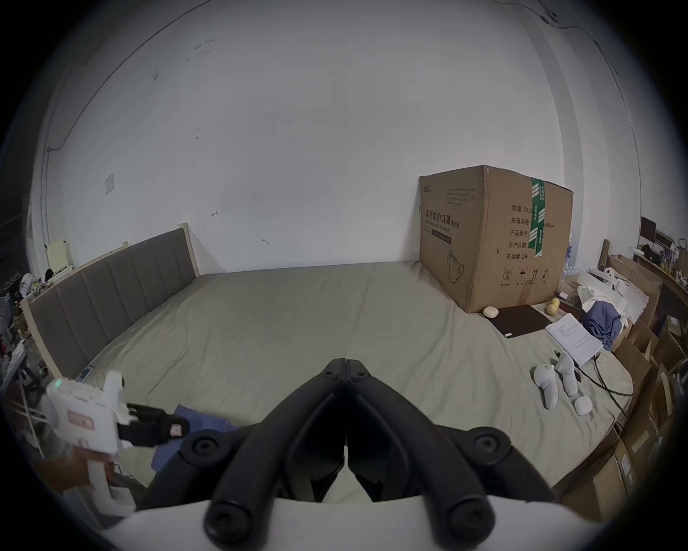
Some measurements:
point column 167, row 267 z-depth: 92.5 centimetres
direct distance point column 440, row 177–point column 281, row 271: 96.7 centimetres
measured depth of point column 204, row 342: 55.1 centimetres
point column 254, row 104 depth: 84.9 centimetres
